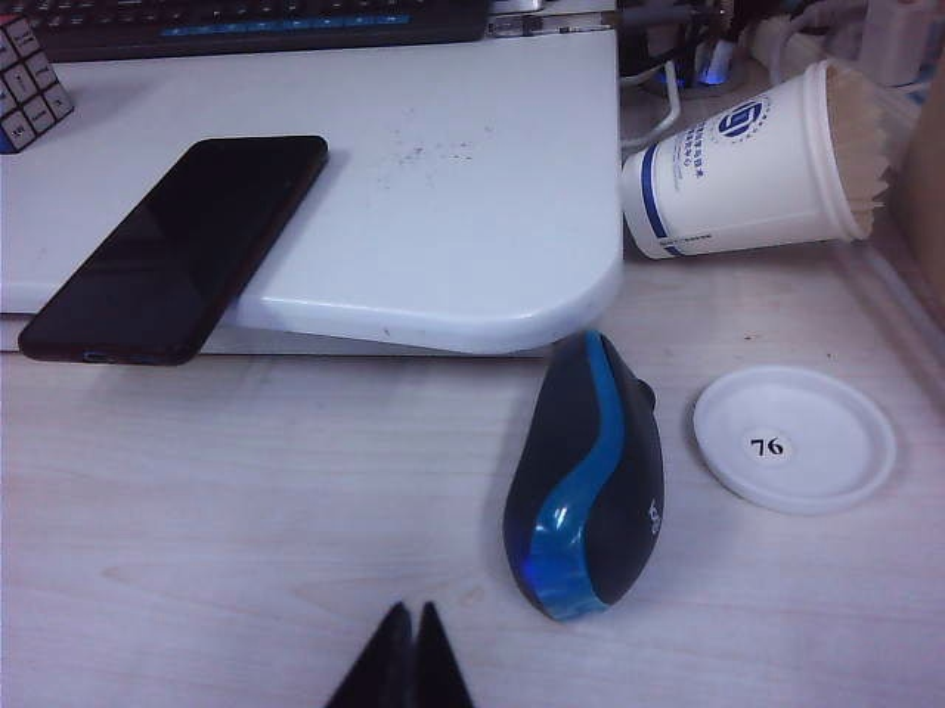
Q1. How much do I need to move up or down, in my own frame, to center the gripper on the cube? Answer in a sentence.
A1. Viewed through the wrist-mounted camera, the cube is displaced vertically from the gripper's boresight by 0.3 cm up.

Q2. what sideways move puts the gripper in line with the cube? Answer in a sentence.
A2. The lateral offset of the cube from the gripper fingertips is 25.7 cm left.

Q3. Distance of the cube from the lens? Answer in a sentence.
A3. The estimated depth of the cube from the camera is 39.0 cm.

